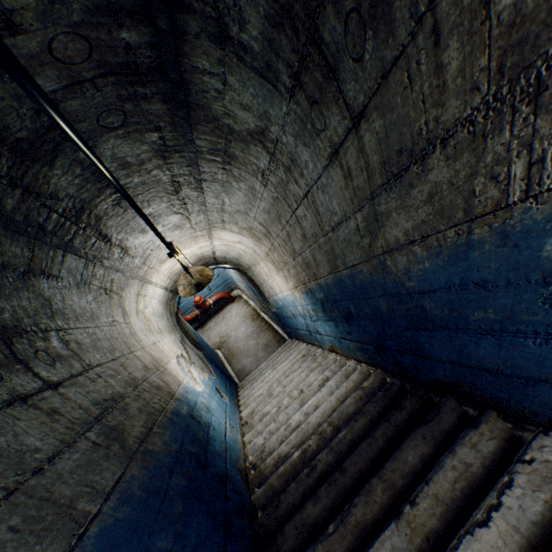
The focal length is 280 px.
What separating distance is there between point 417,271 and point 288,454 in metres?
2.38

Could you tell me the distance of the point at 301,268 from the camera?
2748 millimetres

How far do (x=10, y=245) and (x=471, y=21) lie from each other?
169cm

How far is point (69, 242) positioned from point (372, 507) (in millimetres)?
2339

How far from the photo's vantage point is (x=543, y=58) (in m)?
0.58

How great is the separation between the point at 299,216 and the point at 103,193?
47.5 inches

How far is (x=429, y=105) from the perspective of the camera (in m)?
0.82

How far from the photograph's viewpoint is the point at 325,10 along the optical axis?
0.79 meters

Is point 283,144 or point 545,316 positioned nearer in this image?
point 545,316

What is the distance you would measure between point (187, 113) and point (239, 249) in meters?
2.70

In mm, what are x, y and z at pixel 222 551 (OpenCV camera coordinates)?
(-307, 1593, 1596)

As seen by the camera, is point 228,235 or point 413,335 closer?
point 413,335

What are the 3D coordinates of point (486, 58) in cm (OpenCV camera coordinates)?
(50, -51, 65)

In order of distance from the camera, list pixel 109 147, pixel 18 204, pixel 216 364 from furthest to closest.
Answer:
pixel 216 364, pixel 109 147, pixel 18 204

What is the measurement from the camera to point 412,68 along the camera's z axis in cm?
78

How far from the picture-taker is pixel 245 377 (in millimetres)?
6703

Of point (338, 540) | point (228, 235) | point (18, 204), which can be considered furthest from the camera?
point (228, 235)

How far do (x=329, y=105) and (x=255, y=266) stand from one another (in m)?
3.44

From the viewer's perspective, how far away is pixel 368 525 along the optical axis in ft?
5.34

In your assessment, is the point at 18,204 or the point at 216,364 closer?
the point at 18,204

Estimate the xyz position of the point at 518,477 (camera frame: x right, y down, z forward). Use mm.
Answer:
(1119, 928, 1271)

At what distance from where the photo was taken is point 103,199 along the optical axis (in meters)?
1.51

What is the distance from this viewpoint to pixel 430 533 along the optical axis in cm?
138
